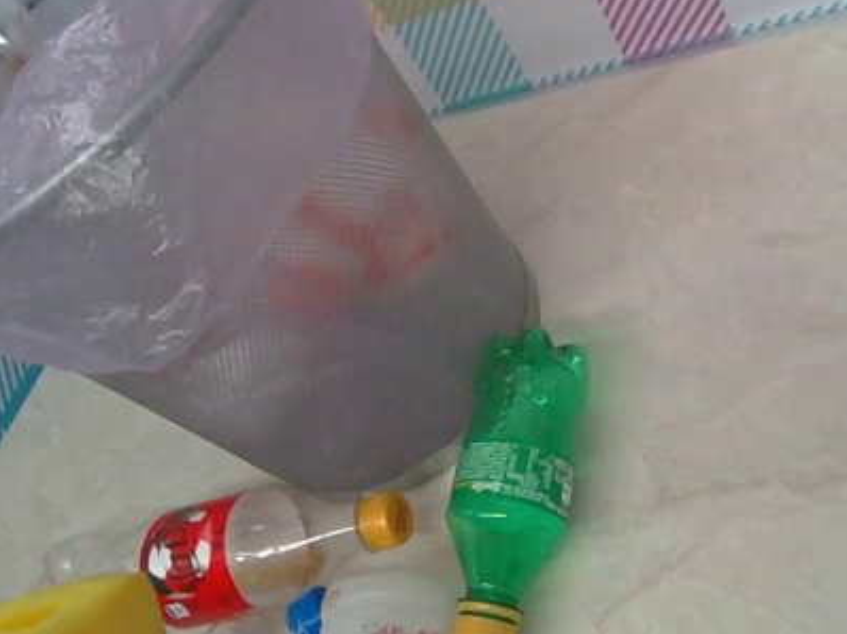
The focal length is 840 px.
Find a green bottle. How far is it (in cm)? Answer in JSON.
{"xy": [518, 477], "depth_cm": 40.3}
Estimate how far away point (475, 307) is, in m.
0.470
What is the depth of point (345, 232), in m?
0.377
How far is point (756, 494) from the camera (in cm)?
40.2
